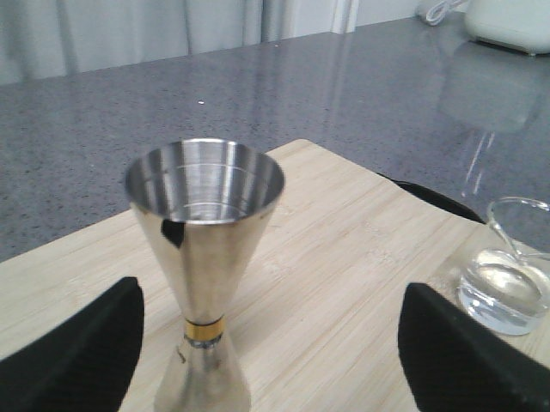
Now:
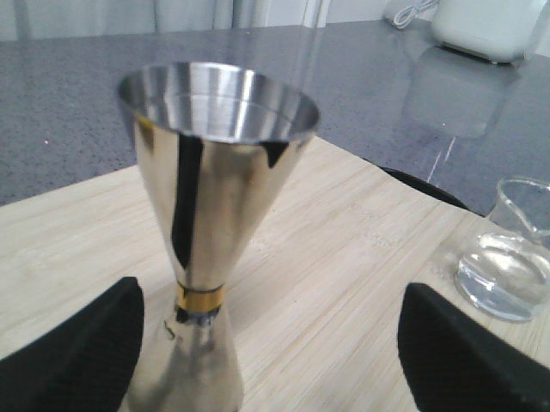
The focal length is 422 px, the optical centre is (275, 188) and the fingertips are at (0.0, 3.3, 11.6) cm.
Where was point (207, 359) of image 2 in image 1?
[214, 378]
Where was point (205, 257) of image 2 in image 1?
[202, 301]
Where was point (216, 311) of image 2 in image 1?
[218, 338]
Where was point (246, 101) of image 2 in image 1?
[230, 166]
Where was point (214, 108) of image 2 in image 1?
[205, 173]
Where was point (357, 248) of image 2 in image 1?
[365, 266]
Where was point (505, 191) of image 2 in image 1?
[498, 213]
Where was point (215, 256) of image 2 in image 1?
[210, 299]
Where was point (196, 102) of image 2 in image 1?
[189, 170]
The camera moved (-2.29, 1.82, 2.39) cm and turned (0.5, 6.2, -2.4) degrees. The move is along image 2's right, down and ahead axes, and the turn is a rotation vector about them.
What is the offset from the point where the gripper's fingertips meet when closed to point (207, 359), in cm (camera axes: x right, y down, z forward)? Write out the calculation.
Same point in image 1: (214, 378)
Lens distortion: small
Without the rotation = (214, 378) rotated by (-0.5, -6.2, 2.4) degrees = (158, 383)
Parallax in x = 158 - 207 = -49 px
Pixels from centre = 158 - 275 = -117 px
Depth = (focal length * move right - pixels from centre * move ahead) / parallax = (422 * (-2.29) - (-117) * 2.39) / (-49) = (-966.38 - (-279.63)) / (-49) = -686.75 / (-49) = 14.0 cm
Right of the camera = (x - centre x) * depth / focal length = (207 - 275) * 14.0 / 422 = -2.3 cm
Down from the camera = (y - centre y) * depth / focal length = (359 - 188) * 14.0 / 422 = 5.7 cm
From the fingertips = (right, down, depth) - fingertips = (-2.3, 5.7, 14.0) - (0.0, 3.3, 11.6) = (-2.3, 2.4, 2.4) cm
Between the fingers? no
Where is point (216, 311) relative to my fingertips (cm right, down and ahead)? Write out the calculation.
Same point in image 1: (218, 338)
Lens distortion: small
Without the rotation = (218, 338) rotated by (-0.5, -6.2, 2.4) degrees = (164, 342)
Parallax in x = 164 - 216 = -52 px
Pixels from centre = 164 - 275 = -111 px
Depth = (focal length * move right - pixels from centre * move ahead) / parallax = (422 * (-2.29) - (-111) * 2.39) / (-52) = (-966.38 - (-265.29)) / (-52) = -701.09 / (-52) = 13.5 cm
Right of the camera = (x - centre x) * depth / focal length = (216 - 275) * 13.5 / 422 = -1.9 cm
Down from the camera = (y - centre y) * depth / focal length = (311 - 188) * 13.5 / 422 = 3.9 cm
From the fingertips = (right, down, depth) - fingertips = (-1.9, 3.9, 13.5) - (0.0, 3.3, 11.6) = (-1.9, 0.6, 1.9) cm
Between the fingers? no
